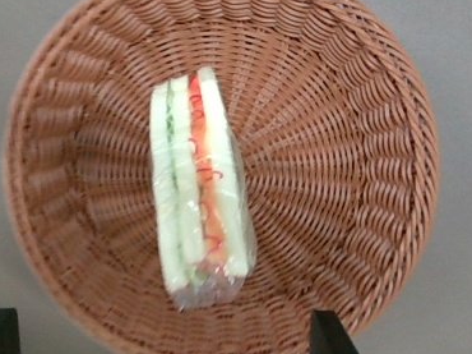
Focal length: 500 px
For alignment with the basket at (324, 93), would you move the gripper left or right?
right
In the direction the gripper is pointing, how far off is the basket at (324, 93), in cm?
approximately 20.8 centimeters
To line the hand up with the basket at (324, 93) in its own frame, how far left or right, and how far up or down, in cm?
right: 10.0 centimeters; up: 6.6 centimeters
